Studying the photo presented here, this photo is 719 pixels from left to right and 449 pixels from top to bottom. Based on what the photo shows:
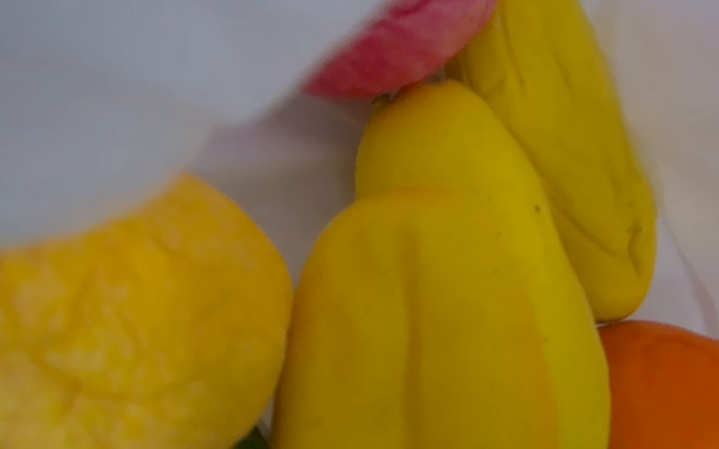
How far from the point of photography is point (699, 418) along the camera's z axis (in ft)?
0.46

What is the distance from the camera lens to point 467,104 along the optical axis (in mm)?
125

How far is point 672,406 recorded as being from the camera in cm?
14.4

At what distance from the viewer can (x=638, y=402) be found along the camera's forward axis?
5.78 inches

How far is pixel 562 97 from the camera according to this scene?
13.7cm

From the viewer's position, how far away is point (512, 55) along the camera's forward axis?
134 mm
